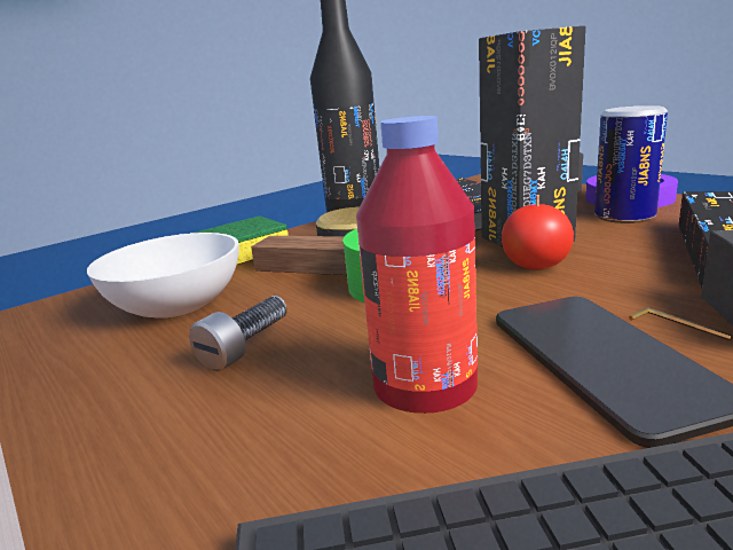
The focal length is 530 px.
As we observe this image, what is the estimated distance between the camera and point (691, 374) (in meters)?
0.30

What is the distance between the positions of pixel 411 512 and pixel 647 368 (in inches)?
7.16

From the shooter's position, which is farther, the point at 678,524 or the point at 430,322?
the point at 430,322

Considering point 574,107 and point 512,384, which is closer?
point 512,384

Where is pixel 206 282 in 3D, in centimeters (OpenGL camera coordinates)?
(-13.5, -0.6, -44.7)

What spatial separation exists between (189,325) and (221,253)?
0.10 m

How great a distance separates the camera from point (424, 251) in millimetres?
271

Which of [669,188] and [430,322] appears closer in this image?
[430,322]

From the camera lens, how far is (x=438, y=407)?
1.003 feet

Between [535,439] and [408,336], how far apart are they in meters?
0.09

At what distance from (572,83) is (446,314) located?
1.078ft

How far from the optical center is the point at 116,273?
0.50 metres

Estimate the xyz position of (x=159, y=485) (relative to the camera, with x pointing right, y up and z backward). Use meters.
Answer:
(-0.106, -0.108, -0.272)

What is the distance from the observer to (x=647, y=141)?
561 mm

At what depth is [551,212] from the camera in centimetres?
47.1

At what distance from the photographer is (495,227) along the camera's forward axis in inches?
22.37

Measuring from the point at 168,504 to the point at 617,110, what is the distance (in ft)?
1.88

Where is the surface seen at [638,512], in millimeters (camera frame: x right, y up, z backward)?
(109, -95, -211)

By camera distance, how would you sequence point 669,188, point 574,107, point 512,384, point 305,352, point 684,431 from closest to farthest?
point 684,431 < point 512,384 < point 305,352 < point 574,107 < point 669,188

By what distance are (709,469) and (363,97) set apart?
524 mm

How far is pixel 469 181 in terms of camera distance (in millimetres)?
781

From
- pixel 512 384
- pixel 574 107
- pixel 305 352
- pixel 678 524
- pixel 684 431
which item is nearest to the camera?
pixel 678 524

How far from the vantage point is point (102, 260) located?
1.601 feet
